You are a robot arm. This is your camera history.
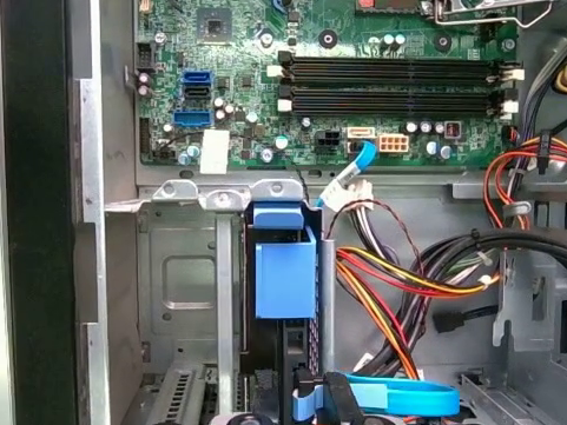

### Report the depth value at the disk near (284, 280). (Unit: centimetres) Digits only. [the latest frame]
16.2

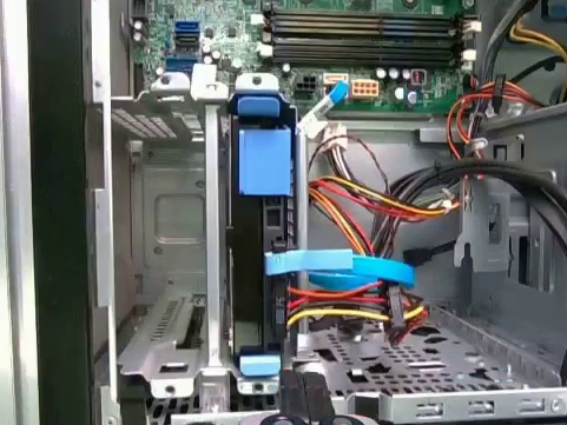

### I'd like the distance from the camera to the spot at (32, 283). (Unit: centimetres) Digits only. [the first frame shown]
13.9

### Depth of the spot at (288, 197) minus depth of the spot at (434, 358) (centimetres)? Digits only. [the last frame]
-6.5

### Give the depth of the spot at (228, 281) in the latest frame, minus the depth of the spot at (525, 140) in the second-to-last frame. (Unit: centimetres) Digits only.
-10.7

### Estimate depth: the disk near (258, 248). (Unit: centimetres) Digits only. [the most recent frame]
19.6

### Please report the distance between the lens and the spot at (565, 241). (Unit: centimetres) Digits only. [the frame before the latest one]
24.2

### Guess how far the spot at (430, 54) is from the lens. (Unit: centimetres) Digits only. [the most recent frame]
33.5

